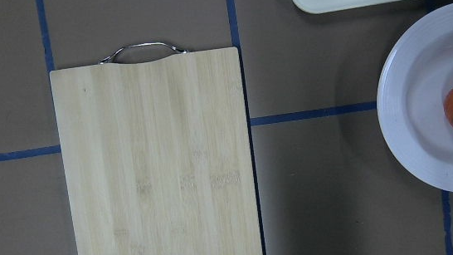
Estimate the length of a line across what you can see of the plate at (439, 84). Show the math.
True size ~ 20.7 cm
Endpoints: (439, 8), (439, 188)
Apparent size = 188 - 8 = 180 px
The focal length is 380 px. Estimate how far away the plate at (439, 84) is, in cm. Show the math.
Distance = focal length * true size / apparent size = 380 * 20.7 / 180 = 43.7 cm
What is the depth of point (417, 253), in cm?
49.8
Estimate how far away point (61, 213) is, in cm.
51.1
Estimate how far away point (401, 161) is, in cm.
45.5
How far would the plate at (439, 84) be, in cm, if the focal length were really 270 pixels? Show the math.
Distance = focal length * true size / apparent size = 270 * 20.7 / 180 = 31.1 cm
